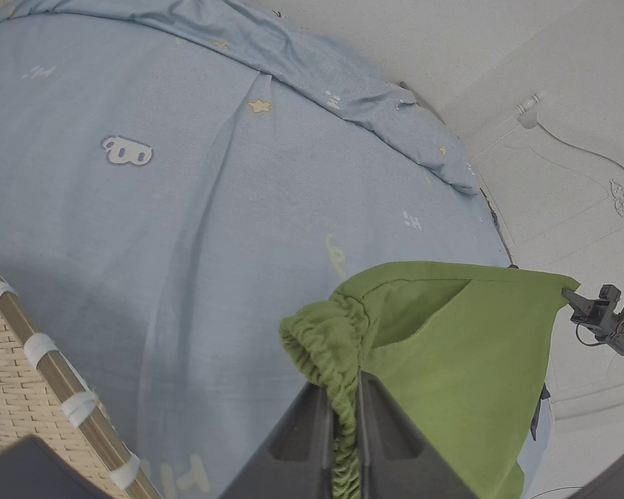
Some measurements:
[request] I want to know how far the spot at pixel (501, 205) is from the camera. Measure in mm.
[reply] 827mm
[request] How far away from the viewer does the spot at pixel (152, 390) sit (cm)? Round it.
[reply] 11cm
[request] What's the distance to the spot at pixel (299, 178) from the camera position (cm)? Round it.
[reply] 26cm
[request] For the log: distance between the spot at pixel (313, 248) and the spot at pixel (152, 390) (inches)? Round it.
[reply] 7in
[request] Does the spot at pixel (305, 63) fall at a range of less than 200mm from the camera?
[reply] no
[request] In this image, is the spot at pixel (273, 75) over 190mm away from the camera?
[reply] yes
